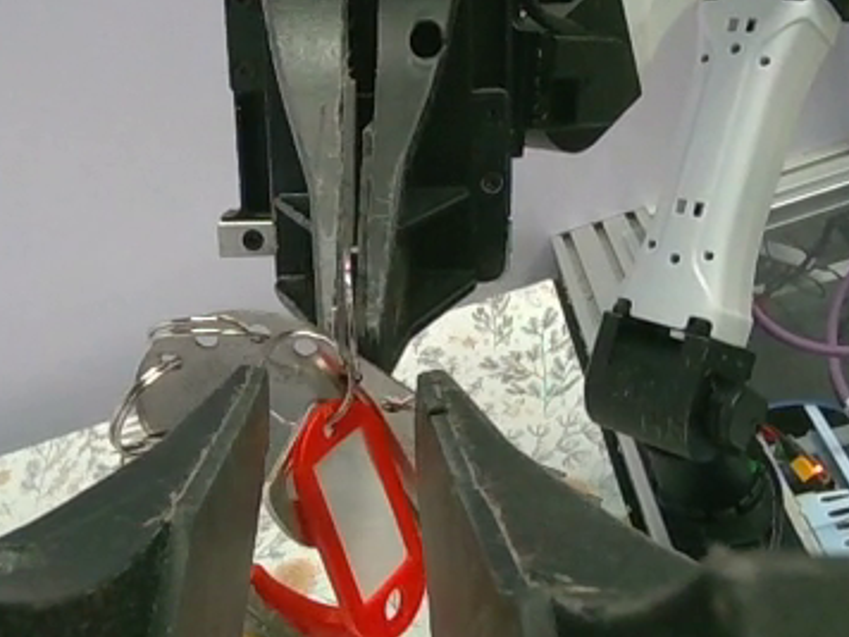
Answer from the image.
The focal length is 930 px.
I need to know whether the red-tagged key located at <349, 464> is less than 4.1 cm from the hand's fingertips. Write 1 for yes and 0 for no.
1
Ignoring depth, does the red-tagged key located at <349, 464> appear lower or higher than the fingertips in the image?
lower
